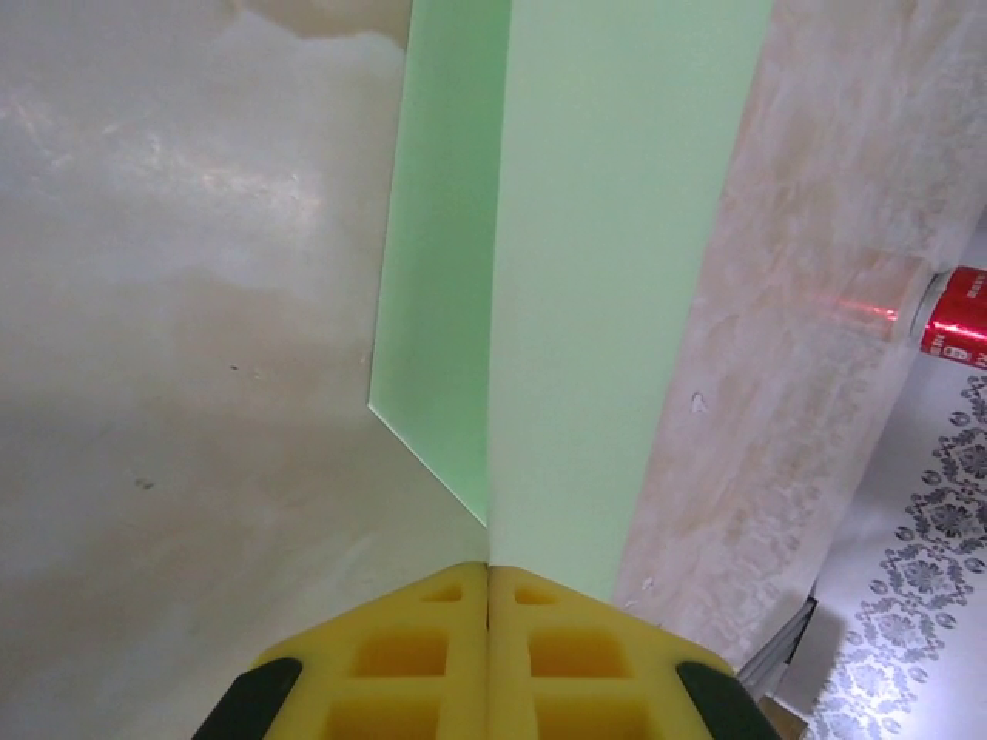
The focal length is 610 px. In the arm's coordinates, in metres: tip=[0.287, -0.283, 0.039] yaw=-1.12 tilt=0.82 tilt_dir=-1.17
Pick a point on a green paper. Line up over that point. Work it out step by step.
Green paper: pixel (434, 319)
Going straight down, the gripper lands at: (387, 520)
Gap right in the image ≈ 0.012 m
Gap up in the image ≈ 0.035 m
Image right, in the arm's axes = (cos(yaw), sin(yaw)) = (cos(-1.12), sin(-1.12)) = (0.436, -0.900)
Image up, in the arm's axes = (-sin(yaw), cos(yaw)) = (0.900, 0.436)
Move = gap right × image right + gap up × image up = 0.012 × (0.436, -0.900) + 0.035 × (0.900, 0.436) = (0.037, 0.004) m
Goal = tip + move = (0.287, -0.283) + (0.037, 0.004) = (0.324, -0.279) m
Distance to move = √(0.037² + 0.004²) = 0.037 m
Lined up already (within 0.02 m)? 0.037 ≥ 0.02, so no
